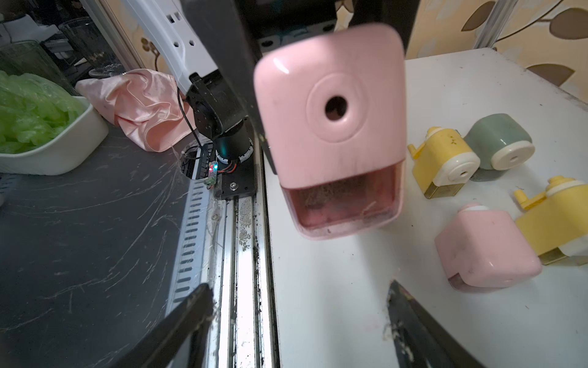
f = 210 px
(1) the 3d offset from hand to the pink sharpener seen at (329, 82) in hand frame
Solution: right 0.9 centimetres, up 8.4 centimetres, forward 1.2 centimetres
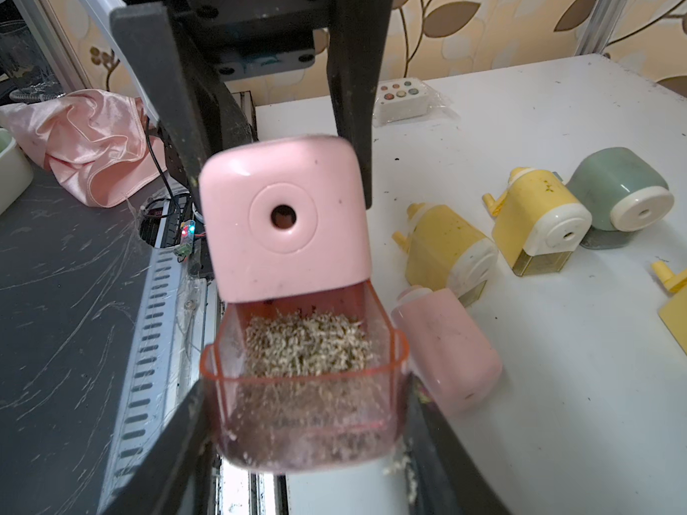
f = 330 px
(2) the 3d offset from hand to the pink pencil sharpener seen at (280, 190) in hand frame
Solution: left 0.8 centimetres, up 5.0 centimetres, forward 2.6 centimetres
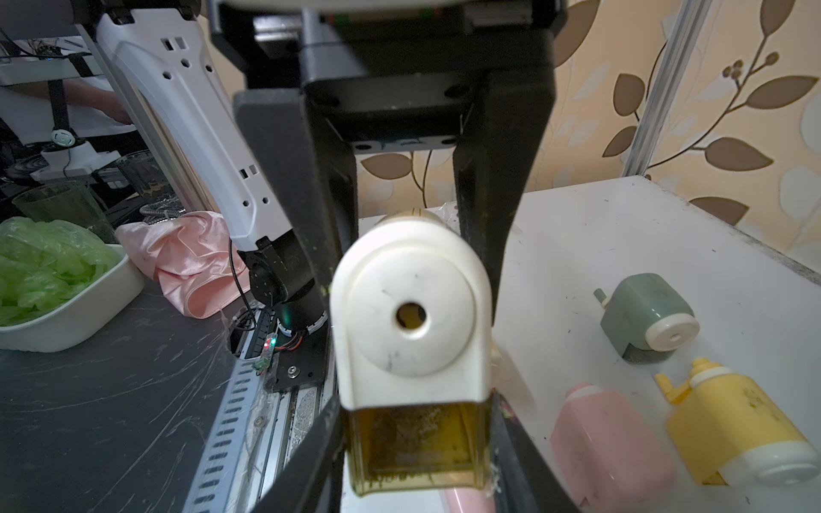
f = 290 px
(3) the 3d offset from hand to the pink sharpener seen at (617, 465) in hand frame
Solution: right 14.1 centimetres, down 13.2 centimetres, forward 5.9 centimetres
